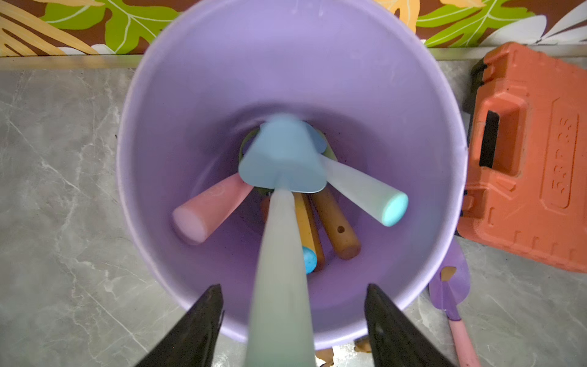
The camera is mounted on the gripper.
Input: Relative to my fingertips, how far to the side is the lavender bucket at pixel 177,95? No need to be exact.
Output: left by 0.08 m
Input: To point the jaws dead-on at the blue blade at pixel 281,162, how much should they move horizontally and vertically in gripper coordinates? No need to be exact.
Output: left by 0.01 m, up by 0.03 m
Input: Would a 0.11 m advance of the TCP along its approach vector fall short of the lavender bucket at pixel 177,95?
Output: no
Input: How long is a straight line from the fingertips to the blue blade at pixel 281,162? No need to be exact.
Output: approximately 0.09 m
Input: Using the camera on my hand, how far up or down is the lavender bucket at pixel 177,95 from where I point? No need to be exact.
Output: up by 0.07 m
